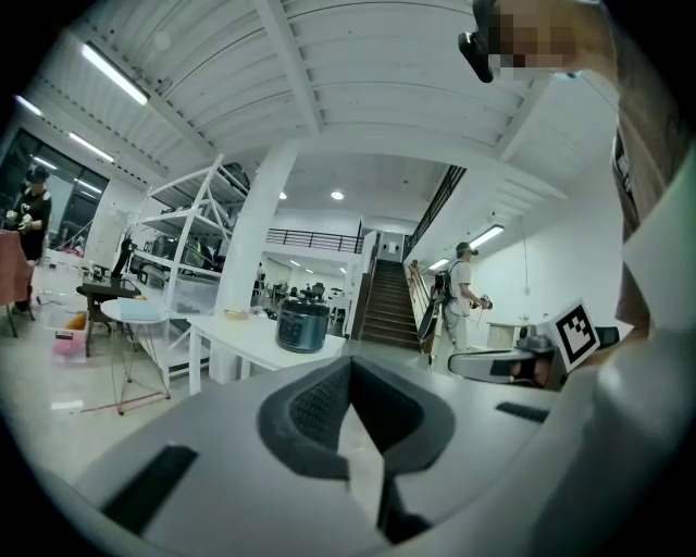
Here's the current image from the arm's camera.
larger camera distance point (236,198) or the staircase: the staircase
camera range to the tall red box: not in this picture
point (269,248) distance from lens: 7.57 metres
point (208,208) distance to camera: 1.16 metres
